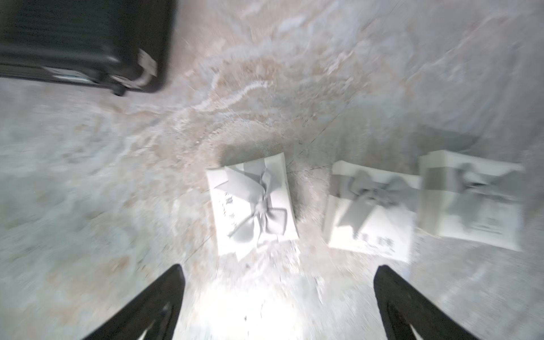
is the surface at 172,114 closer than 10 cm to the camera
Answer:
no
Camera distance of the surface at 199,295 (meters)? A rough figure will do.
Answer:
0.20 m
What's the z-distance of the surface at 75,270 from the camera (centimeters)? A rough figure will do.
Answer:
21 cm
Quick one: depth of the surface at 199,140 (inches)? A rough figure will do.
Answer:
9 in
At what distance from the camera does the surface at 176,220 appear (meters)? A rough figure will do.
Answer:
0.21 m
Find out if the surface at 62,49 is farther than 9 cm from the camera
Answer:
yes
